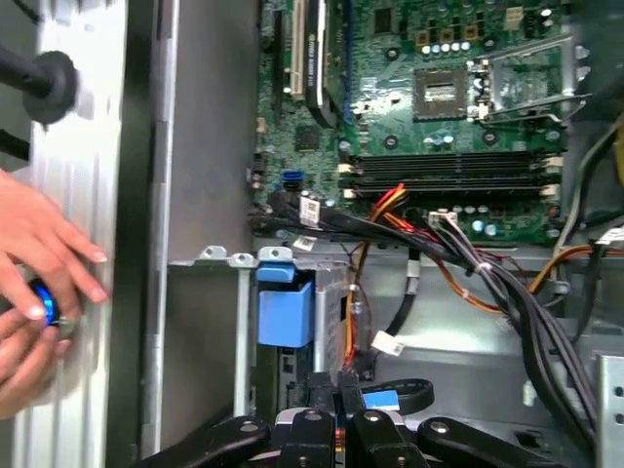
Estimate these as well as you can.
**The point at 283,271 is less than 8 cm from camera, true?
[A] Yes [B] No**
[B]

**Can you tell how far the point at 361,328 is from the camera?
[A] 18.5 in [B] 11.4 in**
[B]

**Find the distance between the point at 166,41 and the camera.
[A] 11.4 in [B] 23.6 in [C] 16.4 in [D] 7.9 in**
[D]

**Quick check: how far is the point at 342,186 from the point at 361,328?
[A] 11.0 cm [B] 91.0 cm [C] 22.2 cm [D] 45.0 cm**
[A]

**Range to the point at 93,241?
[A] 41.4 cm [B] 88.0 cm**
[A]

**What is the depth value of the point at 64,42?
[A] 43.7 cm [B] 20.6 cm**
[A]

